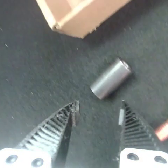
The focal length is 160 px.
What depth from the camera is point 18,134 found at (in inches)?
10.00

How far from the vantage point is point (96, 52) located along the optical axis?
0.161m

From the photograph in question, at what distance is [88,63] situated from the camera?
0.168m

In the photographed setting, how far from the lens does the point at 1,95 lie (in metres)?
0.257

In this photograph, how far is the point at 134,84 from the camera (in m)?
0.144

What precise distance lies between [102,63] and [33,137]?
0.316 feet

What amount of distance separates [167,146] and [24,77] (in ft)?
0.628

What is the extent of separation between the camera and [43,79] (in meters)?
0.208

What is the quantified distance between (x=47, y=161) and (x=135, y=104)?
97 mm

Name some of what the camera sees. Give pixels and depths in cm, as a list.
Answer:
- loose grey sleeve [110, 83]: 14.1 cm

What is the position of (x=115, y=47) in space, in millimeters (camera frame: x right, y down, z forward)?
(29, -35, 150)

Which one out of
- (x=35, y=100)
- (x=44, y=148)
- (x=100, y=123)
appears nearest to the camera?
(x=44, y=148)

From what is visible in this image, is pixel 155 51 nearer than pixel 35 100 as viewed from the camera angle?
Yes

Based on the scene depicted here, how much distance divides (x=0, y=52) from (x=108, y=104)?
177mm

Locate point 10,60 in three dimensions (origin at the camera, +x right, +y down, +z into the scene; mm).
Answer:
(-106, -34, 229)

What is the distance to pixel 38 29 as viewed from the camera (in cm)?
19.6

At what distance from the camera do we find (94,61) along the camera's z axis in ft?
0.535

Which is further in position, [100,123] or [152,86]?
[100,123]
